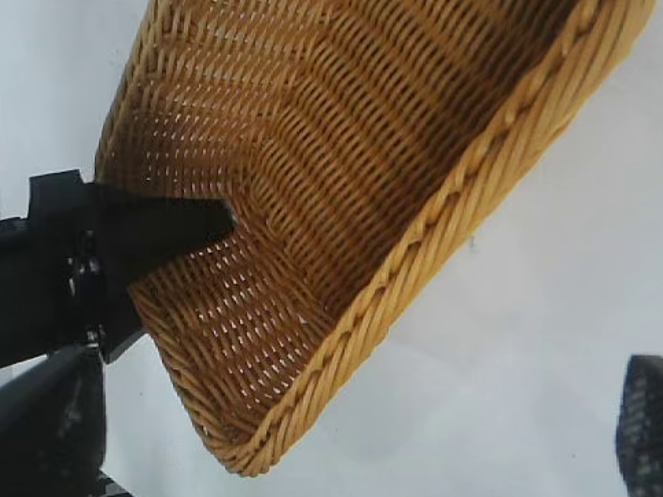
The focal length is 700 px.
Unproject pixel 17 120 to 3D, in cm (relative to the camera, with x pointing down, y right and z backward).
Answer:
(-11.5, -27.9, -64.0)

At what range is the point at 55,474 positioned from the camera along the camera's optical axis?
10.7 centimetres

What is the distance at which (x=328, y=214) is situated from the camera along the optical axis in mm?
353

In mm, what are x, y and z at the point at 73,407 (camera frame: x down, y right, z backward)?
(24, -39, -111)

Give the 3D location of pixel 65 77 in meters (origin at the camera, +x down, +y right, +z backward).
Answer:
(-0.135, -0.209, -0.563)

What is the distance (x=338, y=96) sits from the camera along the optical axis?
0.341m

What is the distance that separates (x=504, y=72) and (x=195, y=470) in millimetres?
344

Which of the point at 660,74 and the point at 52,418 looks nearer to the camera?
the point at 52,418

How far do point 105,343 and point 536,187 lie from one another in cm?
19.4

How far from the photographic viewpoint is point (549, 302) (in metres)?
0.279

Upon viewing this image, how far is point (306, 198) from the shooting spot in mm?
364

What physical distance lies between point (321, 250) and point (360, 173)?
48 mm

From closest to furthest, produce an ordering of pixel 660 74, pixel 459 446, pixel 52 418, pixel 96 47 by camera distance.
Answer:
1. pixel 52 418
2. pixel 660 74
3. pixel 459 446
4. pixel 96 47

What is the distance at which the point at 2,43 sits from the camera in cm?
64.3

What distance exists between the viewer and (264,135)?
378 millimetres

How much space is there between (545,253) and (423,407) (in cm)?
9.9

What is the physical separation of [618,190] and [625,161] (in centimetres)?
1.1

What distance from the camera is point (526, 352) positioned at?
289 millimetres

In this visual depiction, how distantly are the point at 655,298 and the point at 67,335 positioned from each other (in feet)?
0.763

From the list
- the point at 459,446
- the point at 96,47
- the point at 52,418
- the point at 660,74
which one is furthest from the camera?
the point at 96,47

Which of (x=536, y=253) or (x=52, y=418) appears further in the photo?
(x=536, y=253)

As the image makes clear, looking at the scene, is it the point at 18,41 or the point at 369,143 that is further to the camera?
the point at 18,41

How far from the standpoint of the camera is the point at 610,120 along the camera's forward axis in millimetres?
254
